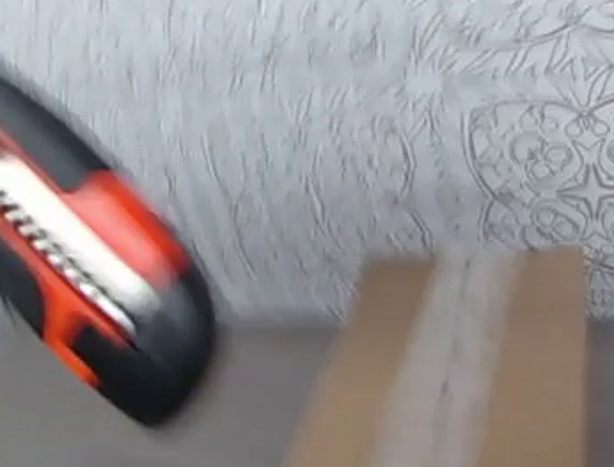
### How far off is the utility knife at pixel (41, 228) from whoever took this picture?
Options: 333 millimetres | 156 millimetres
156 millimetres

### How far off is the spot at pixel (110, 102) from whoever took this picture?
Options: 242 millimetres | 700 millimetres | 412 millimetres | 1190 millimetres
700 millimetres

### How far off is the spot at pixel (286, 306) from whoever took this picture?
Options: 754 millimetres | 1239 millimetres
754 millimetres

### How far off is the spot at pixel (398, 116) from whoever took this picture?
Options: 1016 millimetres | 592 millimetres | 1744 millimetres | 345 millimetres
592 millimetres

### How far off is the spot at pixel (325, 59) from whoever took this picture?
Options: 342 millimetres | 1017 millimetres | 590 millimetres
590 millimetres

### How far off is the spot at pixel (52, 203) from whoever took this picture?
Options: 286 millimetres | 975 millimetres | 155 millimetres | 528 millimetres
155 millimetres

